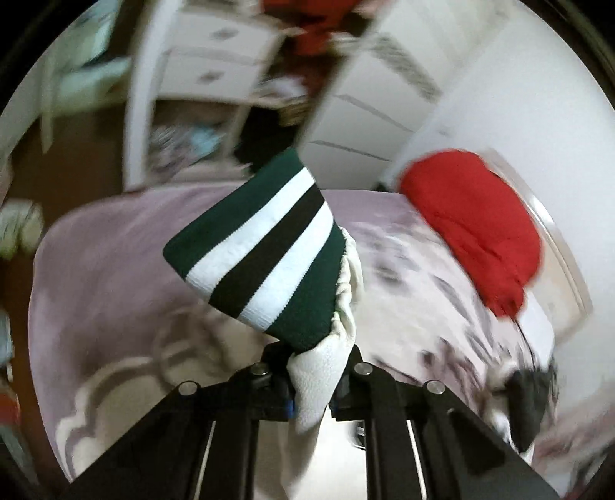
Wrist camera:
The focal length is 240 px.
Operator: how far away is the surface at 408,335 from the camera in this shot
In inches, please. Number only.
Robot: 18.6
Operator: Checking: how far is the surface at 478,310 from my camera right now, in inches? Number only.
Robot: 28.9
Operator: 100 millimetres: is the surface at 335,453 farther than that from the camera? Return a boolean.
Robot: true
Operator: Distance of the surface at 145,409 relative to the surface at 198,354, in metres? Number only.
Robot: 0.107
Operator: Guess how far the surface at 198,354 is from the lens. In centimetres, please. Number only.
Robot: 26.5
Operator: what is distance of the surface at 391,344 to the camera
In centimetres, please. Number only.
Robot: 43.4
